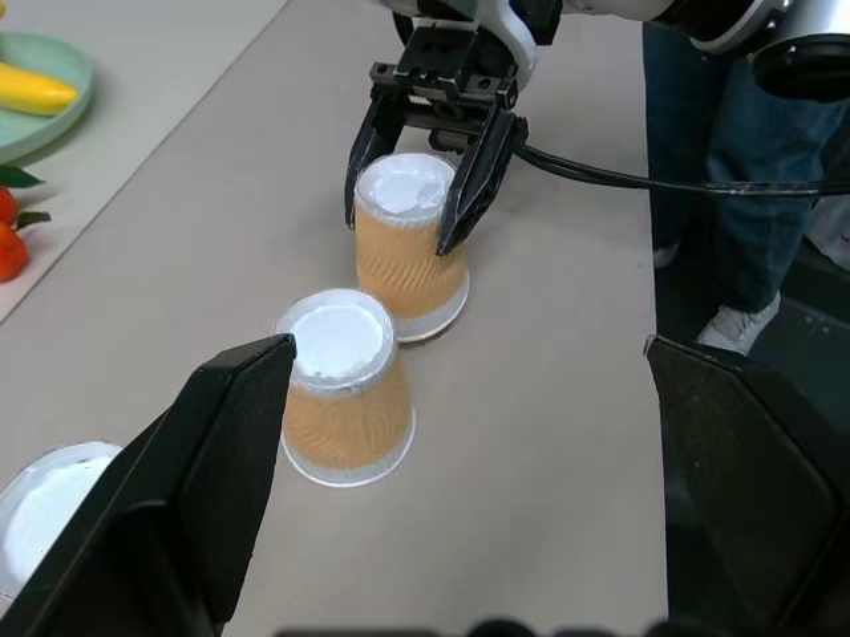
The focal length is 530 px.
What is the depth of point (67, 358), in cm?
29.8
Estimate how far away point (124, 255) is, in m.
0.35
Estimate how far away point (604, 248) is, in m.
0.36
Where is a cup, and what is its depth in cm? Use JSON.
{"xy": [400, 195], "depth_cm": 25.2}
